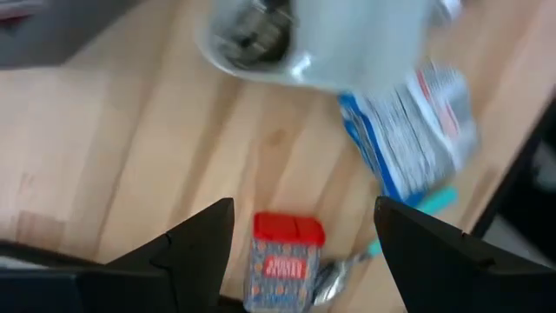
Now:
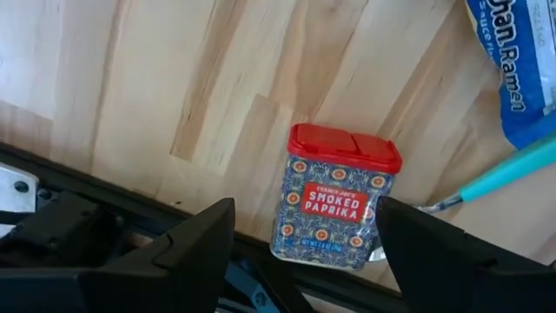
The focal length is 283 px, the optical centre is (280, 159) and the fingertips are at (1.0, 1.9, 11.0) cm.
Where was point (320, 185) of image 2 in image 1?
[275, 256]
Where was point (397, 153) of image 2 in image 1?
[322, 230]
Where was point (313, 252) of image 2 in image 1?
[274, 303]
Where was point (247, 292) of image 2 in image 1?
out of view
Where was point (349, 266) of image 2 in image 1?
[300, 310]
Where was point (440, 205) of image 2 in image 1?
[359, 256]
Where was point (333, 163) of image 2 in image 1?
[282, 241]
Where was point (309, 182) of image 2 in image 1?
[268, 255]
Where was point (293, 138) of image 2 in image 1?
[255, 226]
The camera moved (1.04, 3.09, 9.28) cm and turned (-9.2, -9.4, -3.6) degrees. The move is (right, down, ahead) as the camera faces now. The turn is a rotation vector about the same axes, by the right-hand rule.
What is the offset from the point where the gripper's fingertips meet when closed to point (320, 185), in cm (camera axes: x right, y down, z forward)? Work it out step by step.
Match in image 1: (275, 256)
Lens distortion: small
Corrected for the turn = (275, 256) rotated by (9.2, 9.4, 3.6) degrees = (317, 209)
Shift in y = 209 - 185 = 24 px
Pixels from centre = 209 - 159 = 50 px
Depth = (focal length * move down - pixels from centre * move ahead) / shift = (283 * 3.09 - 50 * 9.28) / 24 = (874.47 - 464) / 24 = 410.47 / 24 = 17.1 cm
Right of the camera = (x - centre x) * depth / focal length = (320 - 280) * 17.1 / 283 = 2.4 cm
Down from the camera = (y - centre y) * depth / focal length = (185 - 159) * 17.1 / 283 = 1.6 cm
Offset = (right, down, depth) - fingertips = (2.4, 1.6, 17.1) - (1.0, 1.9, 11.0) = (1.4, -0.3, 6.1) cm
Between the fingers? no
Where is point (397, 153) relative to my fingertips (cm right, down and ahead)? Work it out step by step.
Match in image 1: (322, 230)
Lens distortion: small
Corrected for the turn = (322, 230) rotated by (9.2, 9.4, 3.6) degrees = (366, 189)
Shift in y = 189 - 153 = 36 px
Pixels from centre = 189 - 159 = 30 px
Depth = (focal length * move down - pixels from centre * move ahead) / shift = (283 * 3.09 - 30 * 9.28) / 36 = (874.47 - 278.4) / 36 = 596.07 / 36 = 16.6 cm
Right of the camera = (x - centre x) * depth / focal length = (397 - 280) * 16.6 / 283 = 6.9 cm
Down from the camera = (y - centre y) * depth / focal length = (153 - 159) * 16.6 / 283 = -0.4 cm
Offset = (right, down, depth) - fingertips = (6.9, -0.4, 16.6) - (1.0, 1.9, 11.0) = (5.9, -2.3, 5.6) cm
Between the fingers? no
